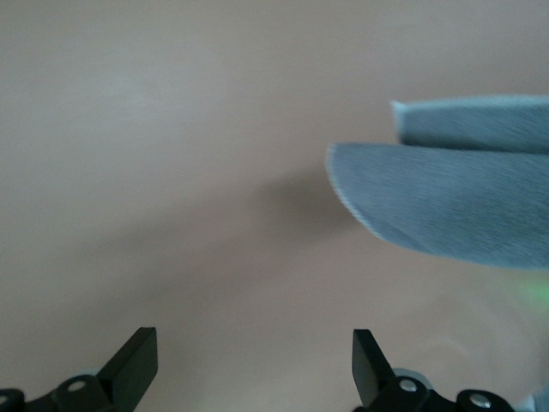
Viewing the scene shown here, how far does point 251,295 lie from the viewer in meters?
0.535

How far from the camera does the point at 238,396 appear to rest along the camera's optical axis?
21.97 inches

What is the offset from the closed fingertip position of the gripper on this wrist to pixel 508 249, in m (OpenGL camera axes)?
(0.154, 0.038, -0.041)

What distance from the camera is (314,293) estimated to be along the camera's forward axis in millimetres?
571

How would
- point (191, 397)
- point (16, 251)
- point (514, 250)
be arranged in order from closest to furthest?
point (514, 250) < point (16, 251) < point (191, 397)

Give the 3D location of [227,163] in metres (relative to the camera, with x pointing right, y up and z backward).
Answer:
(-0.072, 0.068, -0.488)

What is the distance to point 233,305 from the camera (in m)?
0.529

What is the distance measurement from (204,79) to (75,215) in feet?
0.827

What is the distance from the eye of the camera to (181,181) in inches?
18.59

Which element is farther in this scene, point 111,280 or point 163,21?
point 111,280

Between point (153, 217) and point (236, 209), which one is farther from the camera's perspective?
point (236, 209)

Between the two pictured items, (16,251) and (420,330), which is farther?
(420,330)

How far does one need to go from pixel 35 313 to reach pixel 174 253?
19.5 centimetres

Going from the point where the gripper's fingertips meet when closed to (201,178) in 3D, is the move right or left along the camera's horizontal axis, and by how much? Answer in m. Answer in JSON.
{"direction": "left", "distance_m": 0.099}

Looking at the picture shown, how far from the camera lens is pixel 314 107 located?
0.514 metres

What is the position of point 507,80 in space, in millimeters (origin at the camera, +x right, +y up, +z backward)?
(434, 244, -621)

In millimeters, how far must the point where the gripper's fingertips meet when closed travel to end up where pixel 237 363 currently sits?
432

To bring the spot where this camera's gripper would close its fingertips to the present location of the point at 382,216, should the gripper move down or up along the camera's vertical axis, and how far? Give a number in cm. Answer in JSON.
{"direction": "up", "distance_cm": 5.7}

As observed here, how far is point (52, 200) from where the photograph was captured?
42.6 centimetres

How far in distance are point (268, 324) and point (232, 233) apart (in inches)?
6.74

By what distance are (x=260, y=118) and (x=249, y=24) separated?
0.130 m

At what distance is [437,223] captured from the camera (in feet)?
0.744

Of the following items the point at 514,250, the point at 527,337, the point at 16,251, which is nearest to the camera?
the point at 514,250

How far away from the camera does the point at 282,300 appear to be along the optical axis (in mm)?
554

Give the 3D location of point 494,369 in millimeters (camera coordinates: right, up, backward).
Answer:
(492, -361, -745)

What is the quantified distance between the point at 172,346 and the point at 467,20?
0.729m

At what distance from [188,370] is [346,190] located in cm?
42.4
